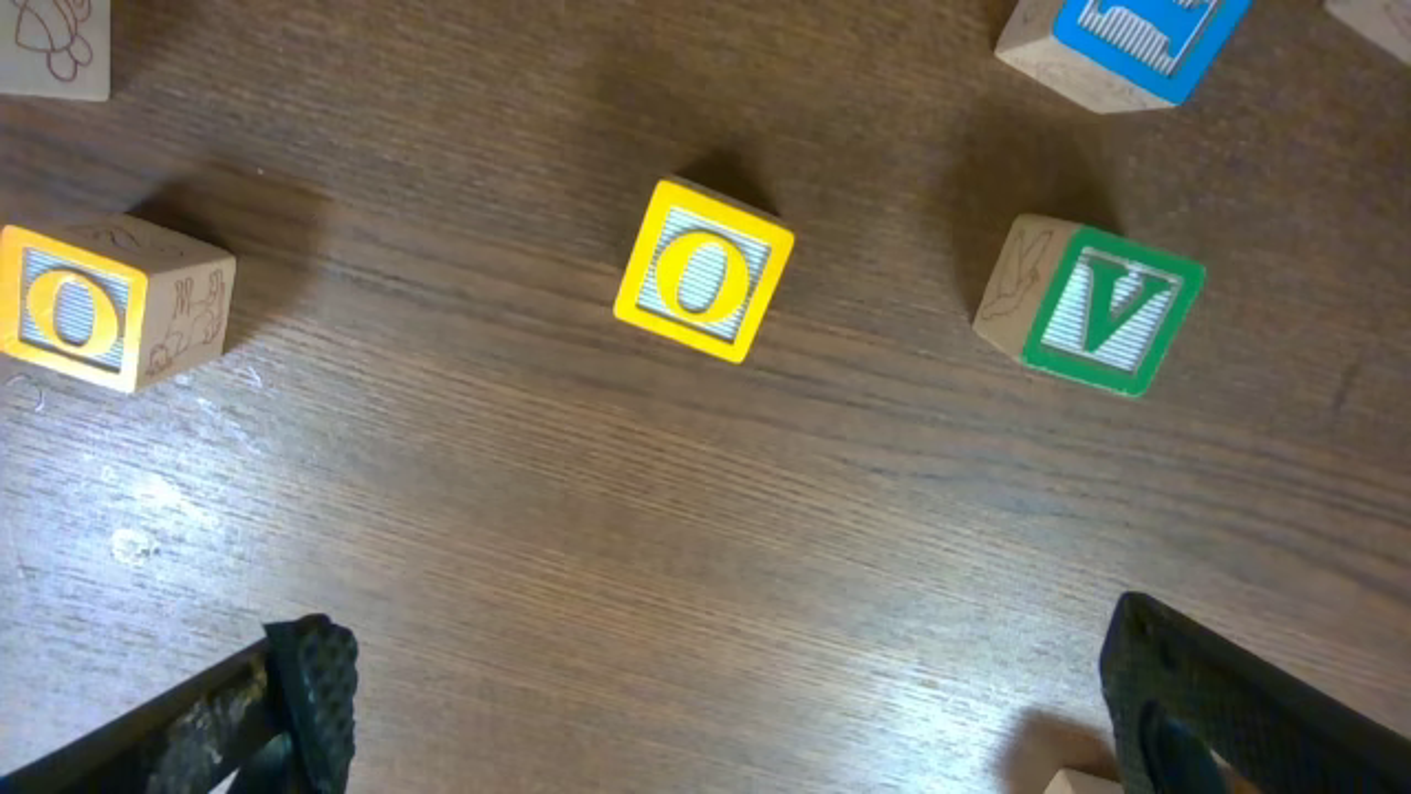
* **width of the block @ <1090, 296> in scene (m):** 0.040
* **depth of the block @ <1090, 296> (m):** 0.148
